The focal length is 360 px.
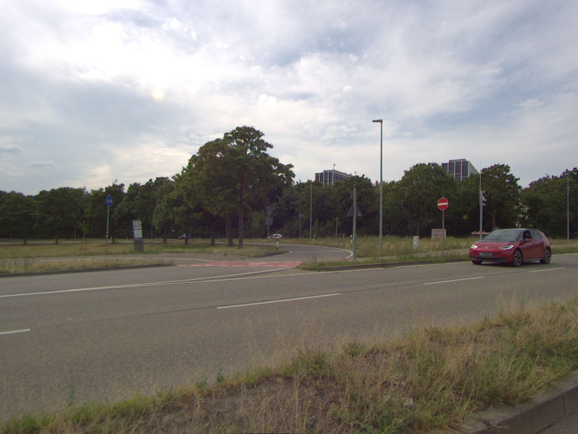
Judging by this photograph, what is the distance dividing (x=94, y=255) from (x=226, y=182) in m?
13.5

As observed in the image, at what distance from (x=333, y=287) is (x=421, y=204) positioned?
2354 inches

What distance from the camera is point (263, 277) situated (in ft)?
35.1

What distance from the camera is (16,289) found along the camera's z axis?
8.72 metres

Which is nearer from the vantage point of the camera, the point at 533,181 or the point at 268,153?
the point at 268,153

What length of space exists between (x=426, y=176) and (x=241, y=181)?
36.9 metres

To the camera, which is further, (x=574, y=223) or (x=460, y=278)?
(x=574, y=223)

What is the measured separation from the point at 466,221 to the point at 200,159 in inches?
2009

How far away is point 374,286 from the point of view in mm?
8932

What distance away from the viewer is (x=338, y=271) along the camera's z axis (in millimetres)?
12256

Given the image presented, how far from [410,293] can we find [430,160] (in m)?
56.8

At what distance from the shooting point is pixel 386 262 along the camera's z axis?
49.6 ft

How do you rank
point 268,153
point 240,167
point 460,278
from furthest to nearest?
point 268,153
point 240,167
point 460,278

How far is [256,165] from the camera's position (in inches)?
1178

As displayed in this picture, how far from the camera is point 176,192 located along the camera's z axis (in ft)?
162

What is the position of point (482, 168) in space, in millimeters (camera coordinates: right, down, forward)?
(30452, -7279, 57642)

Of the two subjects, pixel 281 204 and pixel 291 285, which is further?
pixel 281 204

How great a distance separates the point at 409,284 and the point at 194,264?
31.1ft

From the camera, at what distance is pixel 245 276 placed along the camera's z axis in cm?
1100

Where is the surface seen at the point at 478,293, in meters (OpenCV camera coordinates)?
(4.24, 1.64, 8.19)

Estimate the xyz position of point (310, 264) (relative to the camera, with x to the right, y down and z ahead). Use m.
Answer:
(0.81, 1.71, 13.39)

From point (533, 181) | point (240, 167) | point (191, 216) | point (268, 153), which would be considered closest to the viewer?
point (240, 167)

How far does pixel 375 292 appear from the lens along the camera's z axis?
8.19 metres
